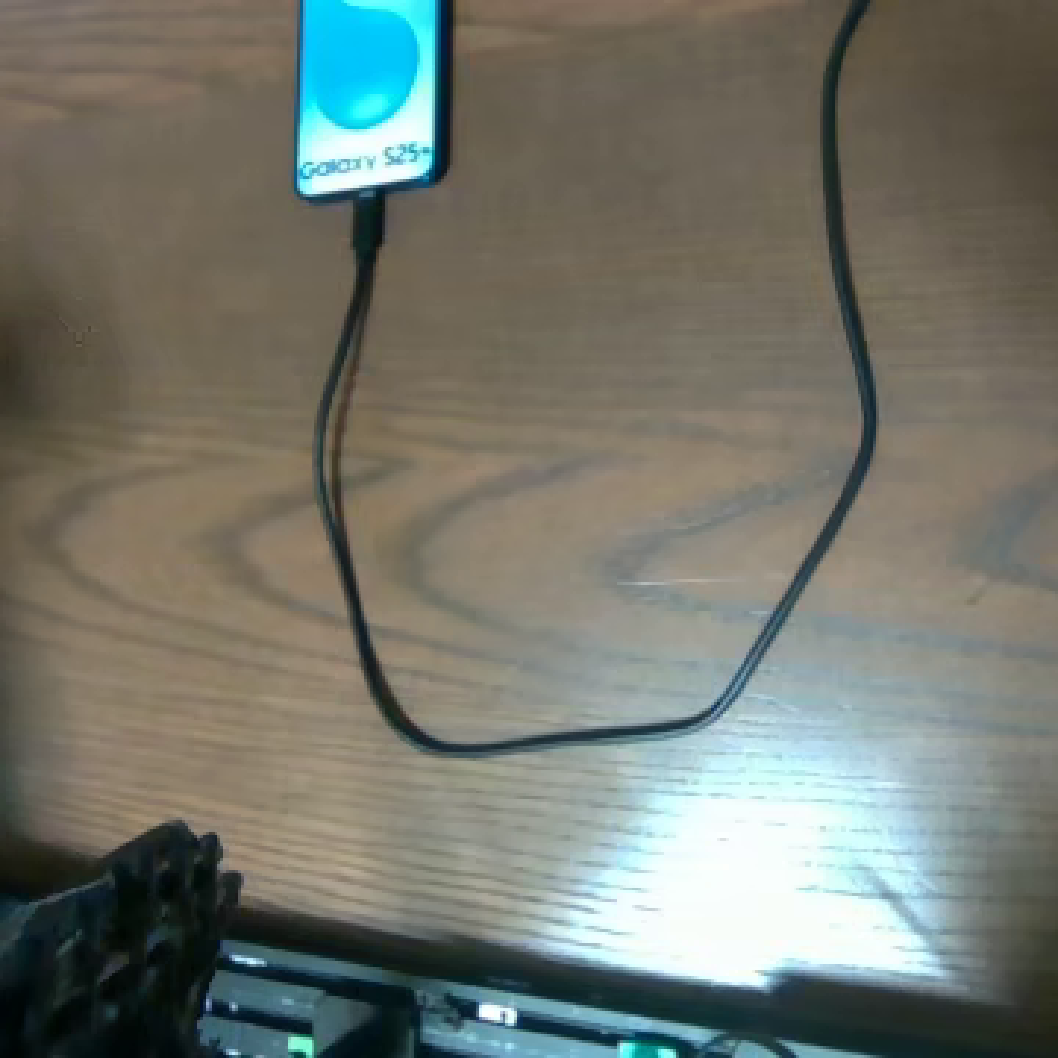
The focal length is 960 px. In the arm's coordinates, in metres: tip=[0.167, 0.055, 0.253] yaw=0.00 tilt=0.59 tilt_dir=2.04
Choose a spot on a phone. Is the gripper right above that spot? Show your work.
Phone: pixel (365, 89)
Spot straight below the gripper: (869, 686)
Offset right in the picture ~ -0.210 m
Offset up in the picture ~ 0.253 m
Picture right, in the arm's axes = (cos(yaw), sin(yaw)) = (cos(0.00), sin(0.00)) = (1.000, 0.000)
Picture up, in the arm's axes = (-sin(yaw), cos(yaw)) = (0.000, 1.000)
Move = offset right * picture right + offset up * picture up = -0.210 * (1.000, 0.000) + 0.253 * (0.000, 1.000) = (-0.210, 0.253) m
Goal = tip + move = (0.167, 0.055) + (-0.210, 0.253) = (-0.043, 0.308) m
Distance to move = sqrt((-0.210)**2 + 0.253**2) = 0.329 m
Lined up (within 0.02 m)? 0.329 >= 0.02, so no
